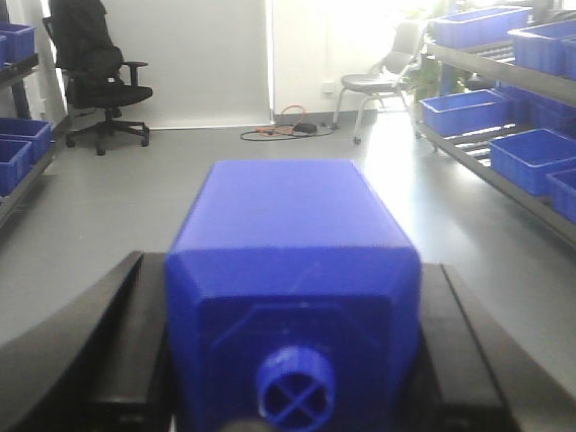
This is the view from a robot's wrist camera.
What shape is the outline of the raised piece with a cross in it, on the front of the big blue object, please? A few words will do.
Round, like a circle

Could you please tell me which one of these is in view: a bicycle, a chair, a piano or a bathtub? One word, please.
Chair

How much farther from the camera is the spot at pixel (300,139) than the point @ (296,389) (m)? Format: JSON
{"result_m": 3.851}

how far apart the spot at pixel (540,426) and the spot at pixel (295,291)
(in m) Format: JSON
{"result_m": 0.035}

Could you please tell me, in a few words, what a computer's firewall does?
Filters network traffic

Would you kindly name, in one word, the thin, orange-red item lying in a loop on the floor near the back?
Cable

